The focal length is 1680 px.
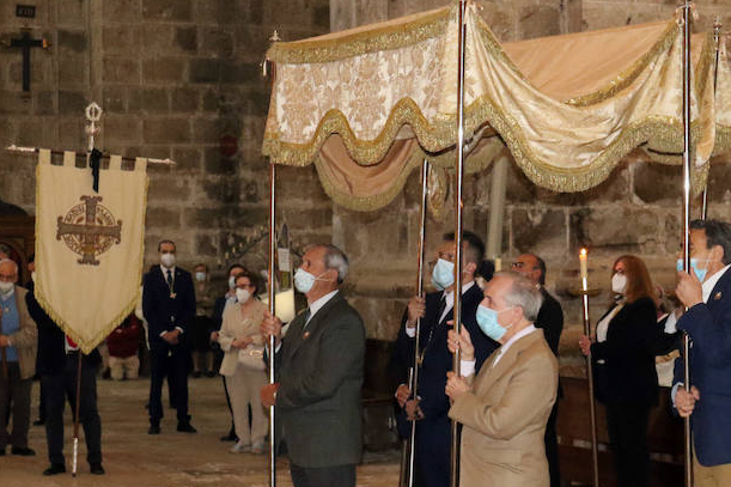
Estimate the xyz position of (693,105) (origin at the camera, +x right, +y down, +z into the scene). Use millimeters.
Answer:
(1343, -567, 6828)

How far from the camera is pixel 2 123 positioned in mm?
19601

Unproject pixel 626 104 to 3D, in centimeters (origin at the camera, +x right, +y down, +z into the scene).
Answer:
(105, -56, 676)

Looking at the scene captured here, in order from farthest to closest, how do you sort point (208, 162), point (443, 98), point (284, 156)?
1. point (208, 162)
2. point (284, 156)
3. point (443, 98)

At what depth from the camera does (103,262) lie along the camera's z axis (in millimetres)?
11486

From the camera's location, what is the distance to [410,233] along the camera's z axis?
11.7 metres

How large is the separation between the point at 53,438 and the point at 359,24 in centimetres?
369

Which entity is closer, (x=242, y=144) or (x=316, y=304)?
(x=316, y=304)

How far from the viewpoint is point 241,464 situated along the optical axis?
12384 mm

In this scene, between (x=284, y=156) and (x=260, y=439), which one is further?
(x=260, y=439)

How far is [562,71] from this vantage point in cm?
722

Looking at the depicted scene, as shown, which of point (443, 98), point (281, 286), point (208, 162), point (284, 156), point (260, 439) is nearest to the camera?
point (443, 98)

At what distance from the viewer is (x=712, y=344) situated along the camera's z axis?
6137mm

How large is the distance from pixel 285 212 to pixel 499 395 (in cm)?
1389

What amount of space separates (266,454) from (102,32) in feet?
25.9

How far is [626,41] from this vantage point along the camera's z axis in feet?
23.2

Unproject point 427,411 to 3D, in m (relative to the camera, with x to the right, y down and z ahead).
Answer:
(0.27, 0.73, 7.29)

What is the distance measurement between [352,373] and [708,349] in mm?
1483

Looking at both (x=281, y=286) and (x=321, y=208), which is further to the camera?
(x=321, y=208)

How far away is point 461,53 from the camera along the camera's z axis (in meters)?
6.26

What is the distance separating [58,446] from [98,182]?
78.2 inches

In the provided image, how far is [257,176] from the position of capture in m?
19.9

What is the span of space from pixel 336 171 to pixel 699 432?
2624 millimetres
